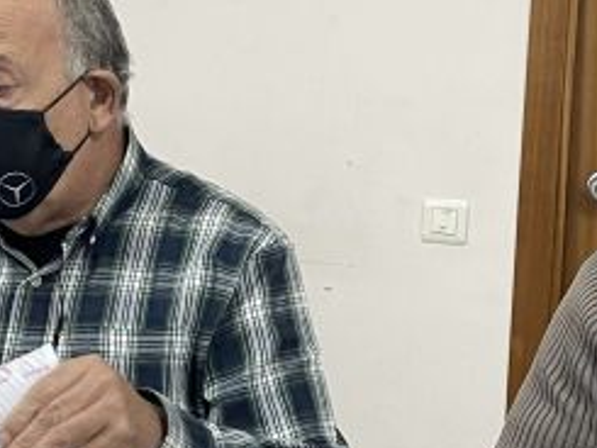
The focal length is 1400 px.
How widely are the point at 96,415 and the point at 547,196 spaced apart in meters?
1.71

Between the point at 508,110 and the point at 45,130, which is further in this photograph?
the point at 508,110

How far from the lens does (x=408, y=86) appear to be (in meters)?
2.76

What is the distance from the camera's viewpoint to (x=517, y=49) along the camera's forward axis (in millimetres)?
2712

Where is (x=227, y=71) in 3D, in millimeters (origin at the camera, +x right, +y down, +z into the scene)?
(-145, -313, 2862)

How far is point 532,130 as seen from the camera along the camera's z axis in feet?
8.86

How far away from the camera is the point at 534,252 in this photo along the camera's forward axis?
2.71 metres

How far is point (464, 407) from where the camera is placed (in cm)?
278

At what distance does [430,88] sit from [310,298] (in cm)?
49

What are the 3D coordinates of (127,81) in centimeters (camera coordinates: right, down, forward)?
(-20, -17, 162)

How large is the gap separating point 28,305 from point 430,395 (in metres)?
1.37

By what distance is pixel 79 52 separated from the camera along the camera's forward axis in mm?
1546

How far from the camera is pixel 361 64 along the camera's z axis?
2788 millimetres

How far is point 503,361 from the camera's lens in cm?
275

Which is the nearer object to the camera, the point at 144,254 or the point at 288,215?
the point at 144,254

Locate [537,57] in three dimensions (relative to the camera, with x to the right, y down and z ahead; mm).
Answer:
(464, -324, 2696)

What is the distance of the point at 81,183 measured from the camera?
1563 mm

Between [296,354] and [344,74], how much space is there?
1365 millimetres

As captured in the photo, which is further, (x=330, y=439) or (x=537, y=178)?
(x=537, y=178)

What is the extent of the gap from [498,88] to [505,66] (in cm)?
4

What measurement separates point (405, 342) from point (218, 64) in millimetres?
684
